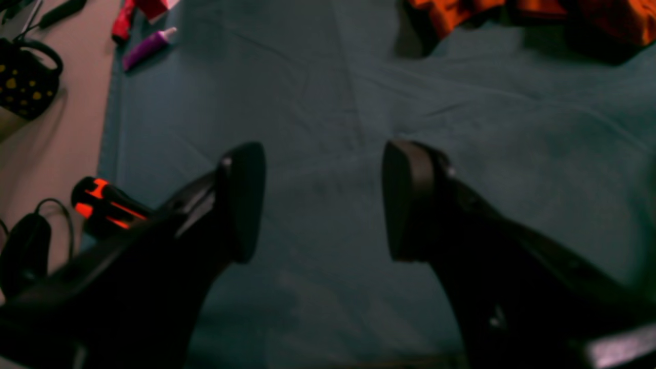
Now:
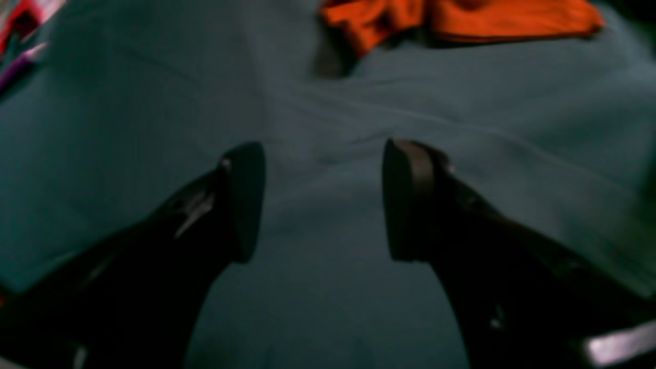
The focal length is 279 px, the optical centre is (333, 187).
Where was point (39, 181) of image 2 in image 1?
[175, 136]
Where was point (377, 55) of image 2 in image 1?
[458, 35]
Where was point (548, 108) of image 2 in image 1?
[637, 89]
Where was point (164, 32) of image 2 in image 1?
[269, 18]
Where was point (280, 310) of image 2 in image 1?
[352, 249]
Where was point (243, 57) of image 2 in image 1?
[333, 38]
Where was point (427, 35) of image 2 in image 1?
[510, 14]
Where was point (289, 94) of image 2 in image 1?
[372, 71]
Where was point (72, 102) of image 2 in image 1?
[199, 76]
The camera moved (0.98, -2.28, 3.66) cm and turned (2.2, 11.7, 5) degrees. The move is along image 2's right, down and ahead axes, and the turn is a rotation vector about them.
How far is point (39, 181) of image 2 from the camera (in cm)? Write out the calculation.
Same point in image 1: (175, 136)
Lens distortion: too large to triangulate
Depth ≈ 22.7 cm
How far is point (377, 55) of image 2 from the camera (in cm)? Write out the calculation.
Same point in image 1: (458, 35)
Lens distortion: small
With the camera's turn undone = (458, 35) rotated by (-2.2, -11.7, -5) degrees = (381, 50)
Disparity in y = 50 − 55 = -5 px, too small to triangulate
Depth ≈ 24.3 cm
